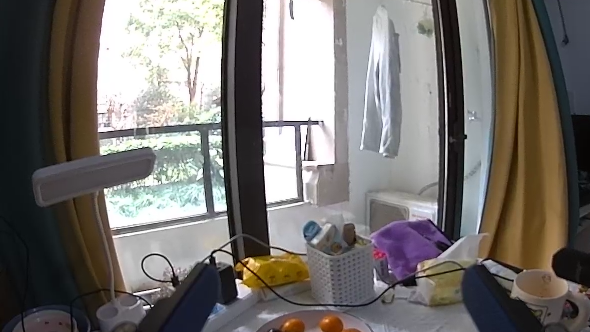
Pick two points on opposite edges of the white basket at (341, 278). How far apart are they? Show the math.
True size ~ 11.6 cm
Edges: (310, 275), (373, 273)
Apparent size = sqrt((373 - 310)**2 + (275 - 273)**2) = 63 px
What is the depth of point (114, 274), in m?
0.390
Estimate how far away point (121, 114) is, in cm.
48.8
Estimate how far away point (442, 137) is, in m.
1.137
